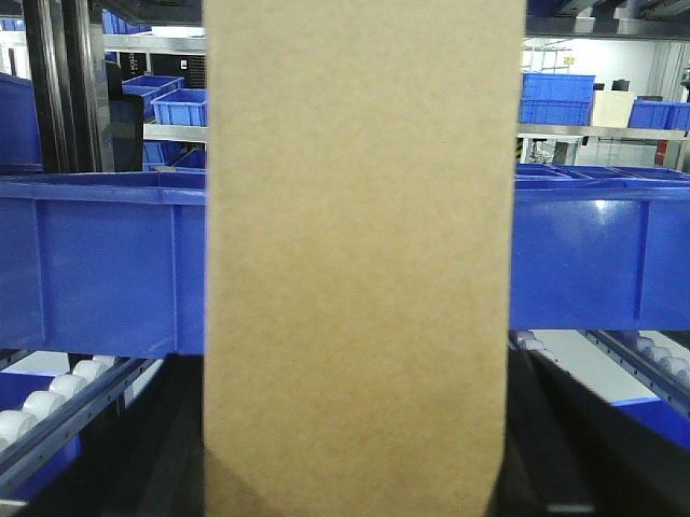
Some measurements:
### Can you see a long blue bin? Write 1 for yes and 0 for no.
1

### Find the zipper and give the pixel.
Can't see any zipper.

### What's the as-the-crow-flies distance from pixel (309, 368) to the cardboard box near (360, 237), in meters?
0.022

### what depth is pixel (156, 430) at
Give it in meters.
0.081

